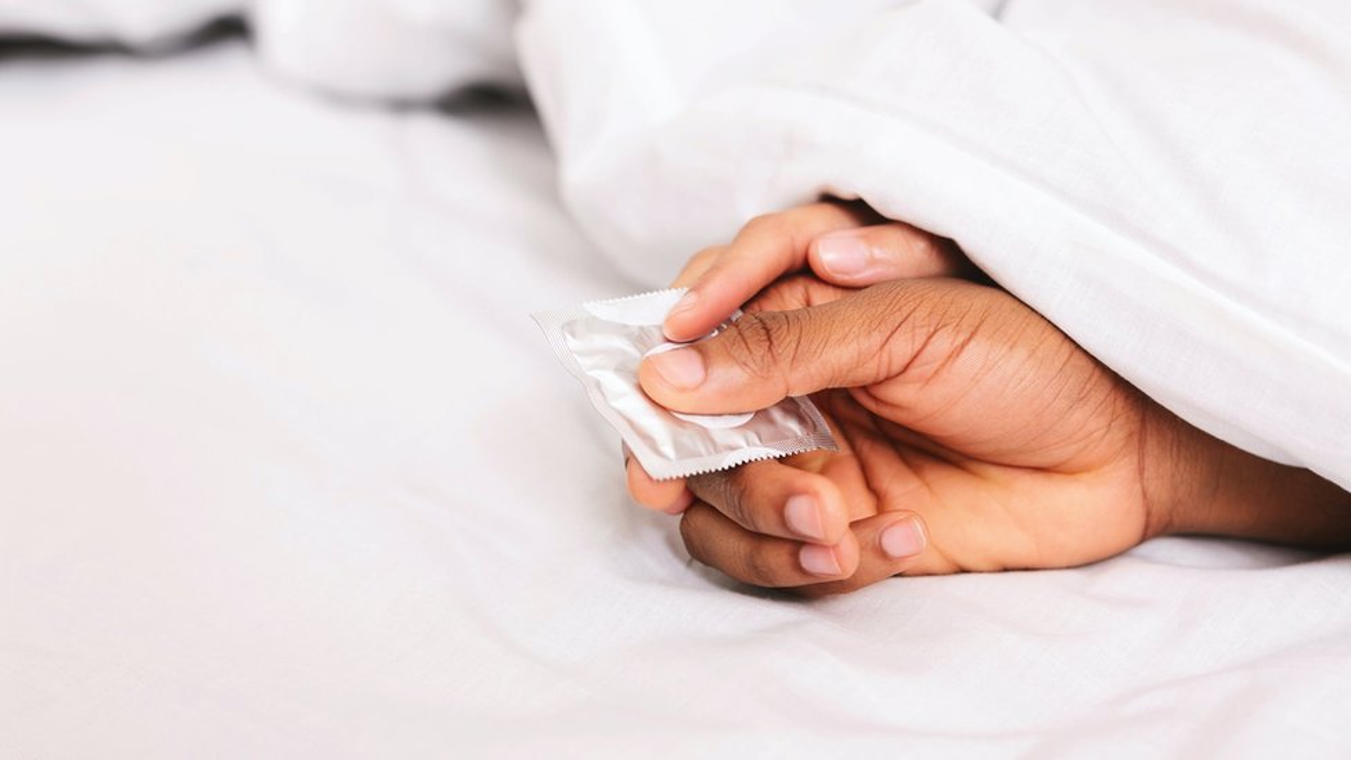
Calculate the distance from pixel 1063,637 to the condom packet near 651,424. [cm] Digits only.
9.5
Could you work out the distance between pixel 579,582 and pixel 1275,218? [cm] Digits only.
16.6
Need depth of the condom packet near 651,424 from the camera. [cm] Digits only.
38.8
Compute the depth of pixel 579,582 in camera coordinates. [cm] Digits only.
39.5
Pixel 1026,114 — depth? [cm] Digits only.
42.1
Estimate depth: pixel 1275,218. [cm] Digits only.
39.4
